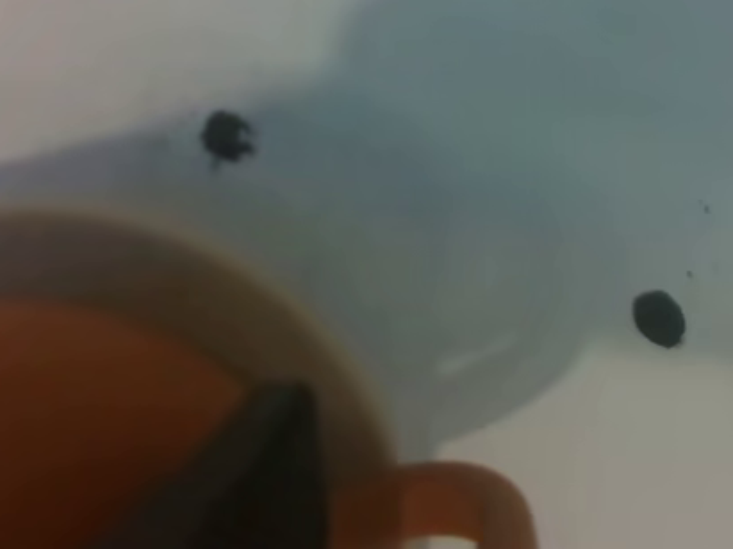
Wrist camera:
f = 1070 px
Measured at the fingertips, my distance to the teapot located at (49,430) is 74 mm.
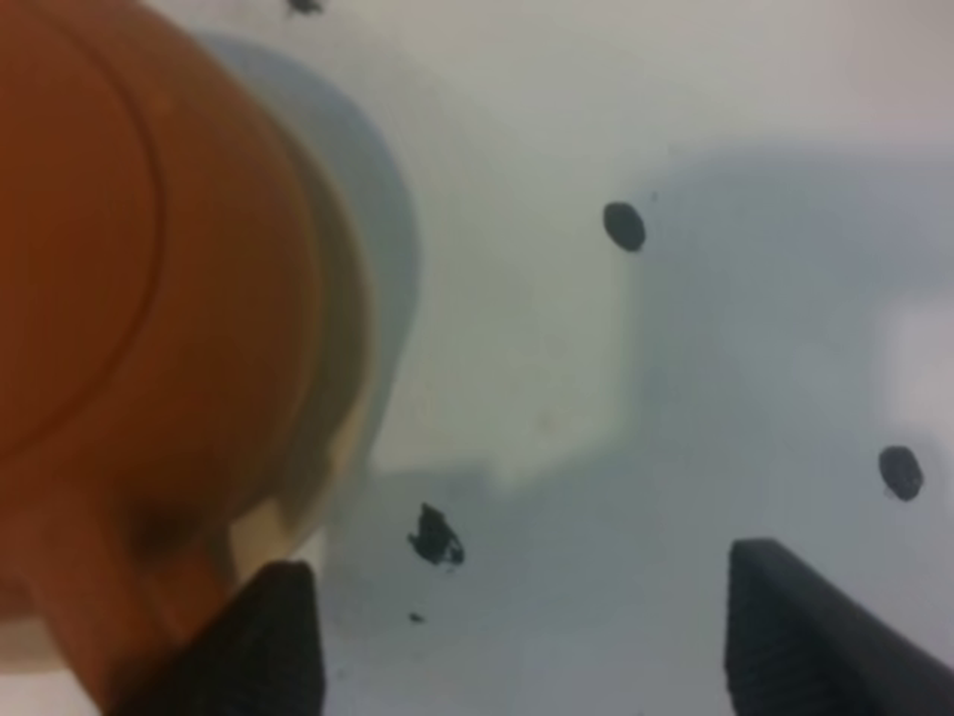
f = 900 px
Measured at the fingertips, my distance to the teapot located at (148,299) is 59 mm.
